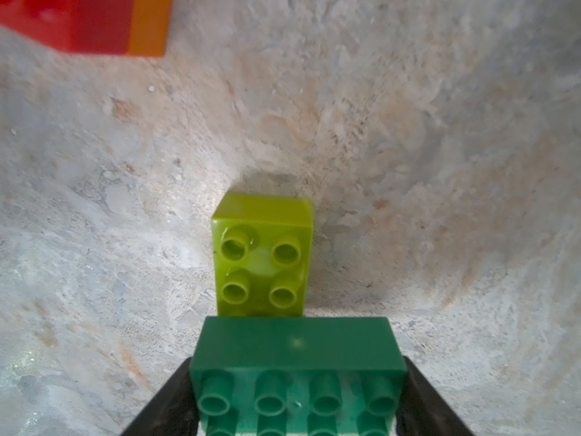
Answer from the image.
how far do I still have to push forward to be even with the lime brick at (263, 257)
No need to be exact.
roughly 0.01 meters
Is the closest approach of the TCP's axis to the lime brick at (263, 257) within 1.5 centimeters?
no
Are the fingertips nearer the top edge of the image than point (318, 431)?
yes
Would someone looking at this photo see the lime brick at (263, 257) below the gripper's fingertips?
no
